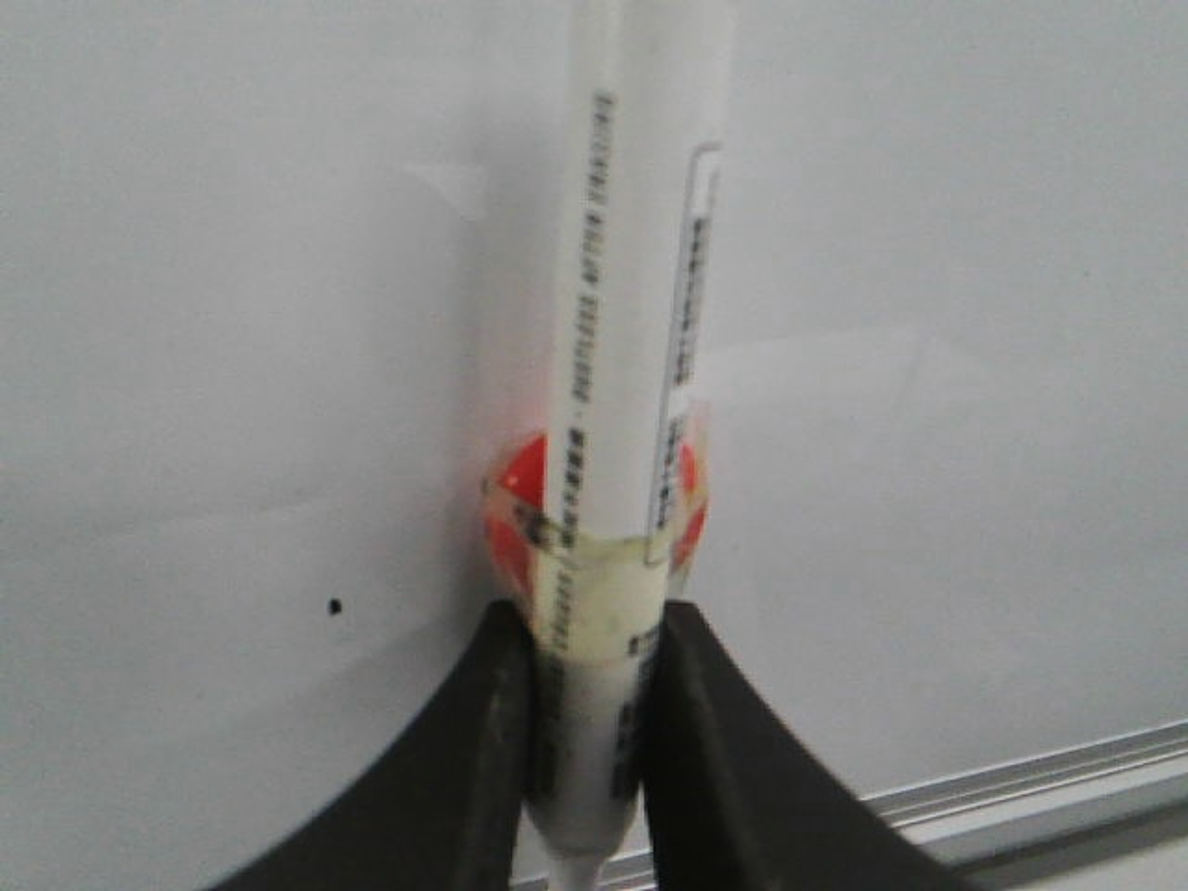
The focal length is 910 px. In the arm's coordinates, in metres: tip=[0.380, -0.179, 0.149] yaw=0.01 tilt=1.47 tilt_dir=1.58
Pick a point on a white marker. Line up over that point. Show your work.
White marker: at (650, 56)
Where the gripper would land: (591, 668)
Offset right in the picture ≈ 0.004 m
Offset up in the picture ≈ -0.005 m (measured parallel to the ground, though from here the point appears above the landing spot)
Picture right, in the arm's axes = (cos(yaw), sin(yaw)) = (cos(0.01), sin(0.01)) = (1.000, 0.010)
Picture up, in the arm's axes = (-sin(yaw), cos(yaw)) = (-0.010, 1.000)
Move = offset right × picture right + offset up × picture up = 0.004 × (1.000, 0.010) + (-0.005) × (-0.010, 1.000) = (0.004, -0.005) m
Goal = tip + move = (0.380, -0.179) + (0.004, -0.005) = (0.384, -0.184) m
Distance to move = √(0.004² + (-0.005)²) = 0.006 m
Lined up before the move (within 0.02 m)? 0.006 < 0.02, so yes
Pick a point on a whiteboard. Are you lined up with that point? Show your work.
Whiteboard: at (279, 221)
Where the gripper would land: (591, 668)
Offset right in the picture ≈ -0.034 m
Offset up in the picture ≈ 0.008 m
Picture right, in the arm's axes = (cos(yaw), sin(yaw)) = (cos(0.01), sin(0.01)) = (1.000, 0.010)
Picture up, in the arm's axes = (-sin(yaw), cos(yaw)) = (-0.010, 1.000)
Move = offset right × picture right + offset up × picture up = -0.034 × (1.000, 0.010) + 0.008 × (-0.010, 1.000) = (-0.034, 0.008) m
Goal = tip + move = (0.380, -0.179) + (-0.034, 0.008) = (0.346, -0.171) m
Distance to move = √((-0.034)² + 0.008²) = 0.035 m
Lined up (within 0.02 m)? 0.035 ≥ 0.02, so no
